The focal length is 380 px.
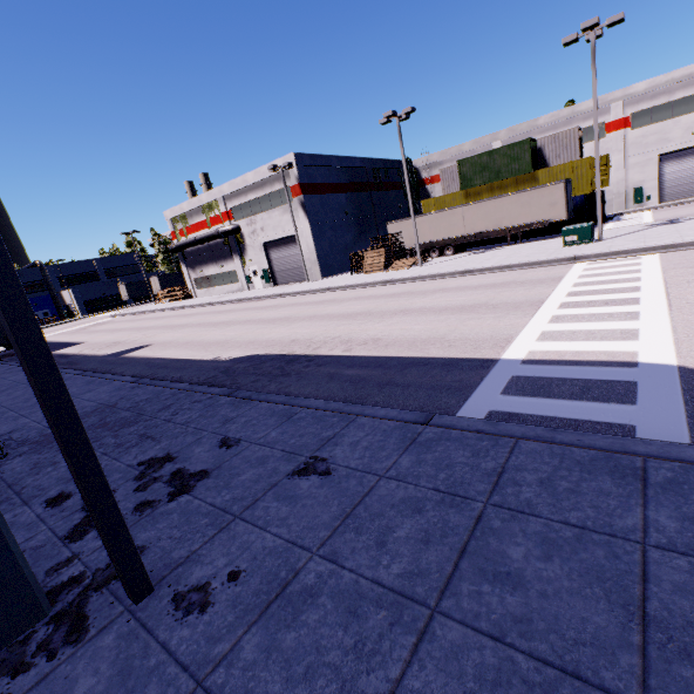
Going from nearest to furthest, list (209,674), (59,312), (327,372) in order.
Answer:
(209,674)
(327,372)
(59,312)

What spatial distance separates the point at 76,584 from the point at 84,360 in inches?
762

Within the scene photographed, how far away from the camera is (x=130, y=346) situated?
21184 millimetres

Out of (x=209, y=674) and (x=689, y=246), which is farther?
(x=689, y=246)

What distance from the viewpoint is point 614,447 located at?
4127mm

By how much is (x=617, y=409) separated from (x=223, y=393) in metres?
7.59

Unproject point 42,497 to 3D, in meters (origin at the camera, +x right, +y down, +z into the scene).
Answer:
(-4.72, 2.33, 5.91)

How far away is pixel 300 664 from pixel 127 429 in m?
6.79

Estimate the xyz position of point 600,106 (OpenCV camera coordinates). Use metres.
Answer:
(24.39, -23.17, 35.41)

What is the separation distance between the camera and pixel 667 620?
8.08 ft

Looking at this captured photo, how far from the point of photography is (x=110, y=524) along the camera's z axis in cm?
335

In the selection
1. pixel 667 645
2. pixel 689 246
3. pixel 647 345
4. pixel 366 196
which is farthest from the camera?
pixel 366 196

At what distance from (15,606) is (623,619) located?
4958 mm

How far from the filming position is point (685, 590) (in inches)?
103

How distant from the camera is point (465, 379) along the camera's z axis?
738 centimetres

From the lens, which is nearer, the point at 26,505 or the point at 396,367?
the point at 26,505

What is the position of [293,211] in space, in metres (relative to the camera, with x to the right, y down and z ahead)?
(-4.87, -12.43, 34.19)

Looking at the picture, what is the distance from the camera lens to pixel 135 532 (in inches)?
180

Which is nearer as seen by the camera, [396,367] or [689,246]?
[396,367]

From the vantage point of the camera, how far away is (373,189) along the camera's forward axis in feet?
135

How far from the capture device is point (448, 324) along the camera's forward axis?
11.5 m

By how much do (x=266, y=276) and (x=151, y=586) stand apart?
1466 inches

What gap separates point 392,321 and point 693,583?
1109 centimetres
